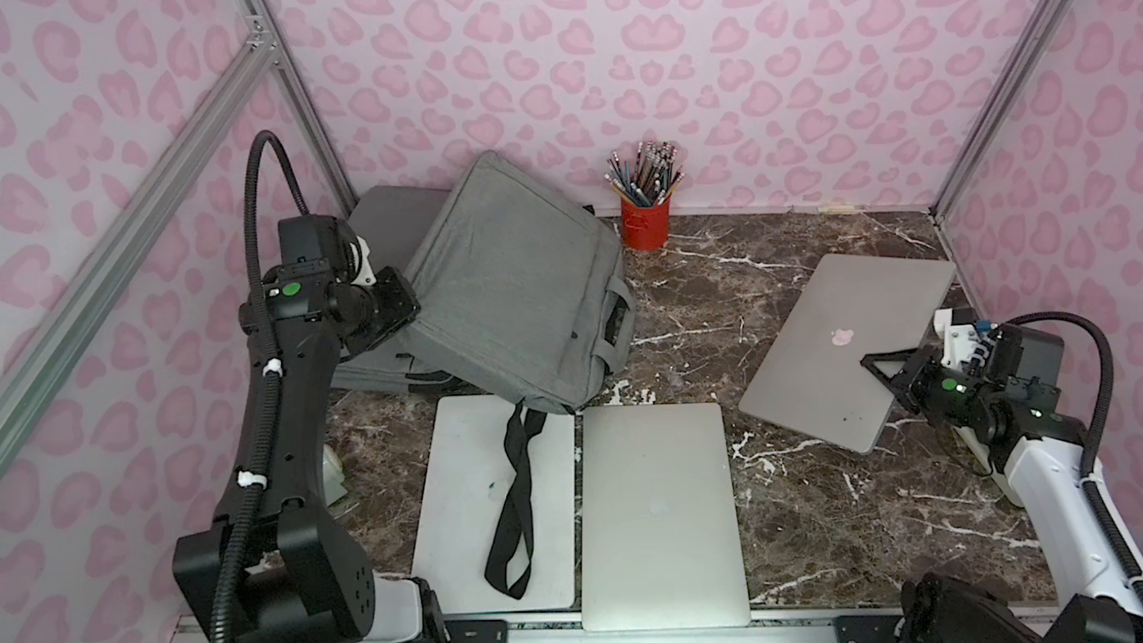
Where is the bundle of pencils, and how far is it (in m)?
(646, 181), 1.113 m
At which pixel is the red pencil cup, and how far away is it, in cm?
(645, 227), 112.2 cm
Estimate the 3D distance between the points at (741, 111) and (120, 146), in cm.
89.7
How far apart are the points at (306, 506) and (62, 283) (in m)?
0.43
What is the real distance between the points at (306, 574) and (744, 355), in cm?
74.7
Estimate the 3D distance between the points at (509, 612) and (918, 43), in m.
1.04
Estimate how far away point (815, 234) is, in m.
1.21
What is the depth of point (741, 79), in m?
1.05
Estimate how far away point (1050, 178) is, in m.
0.98
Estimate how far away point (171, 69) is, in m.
0.78
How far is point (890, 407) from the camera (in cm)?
76.7
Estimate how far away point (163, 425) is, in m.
0.77
